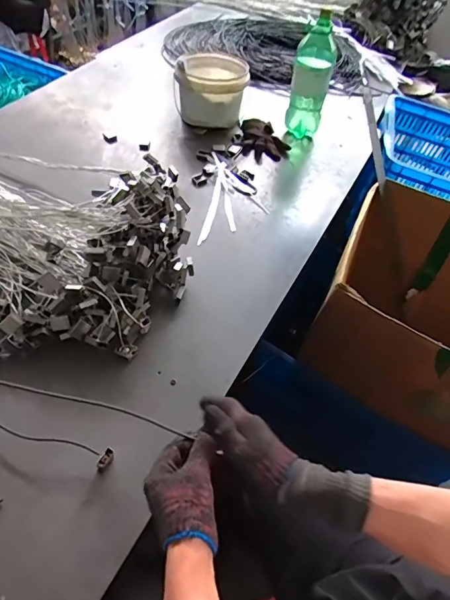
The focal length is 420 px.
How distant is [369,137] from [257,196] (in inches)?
14.38

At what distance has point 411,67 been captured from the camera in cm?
209.2

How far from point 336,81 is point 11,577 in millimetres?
1799

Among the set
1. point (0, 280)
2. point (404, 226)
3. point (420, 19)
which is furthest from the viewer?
point (420, 19)

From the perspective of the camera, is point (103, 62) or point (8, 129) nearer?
point (8, 129)

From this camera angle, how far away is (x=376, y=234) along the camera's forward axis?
4.009 ft

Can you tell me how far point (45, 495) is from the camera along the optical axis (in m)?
0.587

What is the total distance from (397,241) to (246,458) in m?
0.926

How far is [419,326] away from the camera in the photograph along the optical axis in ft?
4.552

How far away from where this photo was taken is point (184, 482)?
0.465 meters

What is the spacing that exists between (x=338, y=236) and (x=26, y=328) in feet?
3.714

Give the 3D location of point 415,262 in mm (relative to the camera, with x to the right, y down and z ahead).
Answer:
(558, -109, 1233)

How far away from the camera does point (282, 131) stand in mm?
1307

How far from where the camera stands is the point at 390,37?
2.045 meters

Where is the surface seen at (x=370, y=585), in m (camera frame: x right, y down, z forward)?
(0.177, 0.347, 0.514)

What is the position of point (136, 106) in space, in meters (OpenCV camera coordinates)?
(-0.291, -0.638, 1.390)

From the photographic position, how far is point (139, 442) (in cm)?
62.7

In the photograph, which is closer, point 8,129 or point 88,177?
point 88,177

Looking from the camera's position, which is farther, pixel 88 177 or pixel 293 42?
pixel 293 42

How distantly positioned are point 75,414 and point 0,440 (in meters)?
0.108

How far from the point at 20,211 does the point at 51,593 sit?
0.707 metres

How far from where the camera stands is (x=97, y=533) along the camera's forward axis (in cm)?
57.1

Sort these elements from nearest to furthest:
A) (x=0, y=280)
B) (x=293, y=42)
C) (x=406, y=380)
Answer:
(x=0, y=280) < (x=406, y=380) < (x=293, y=42)
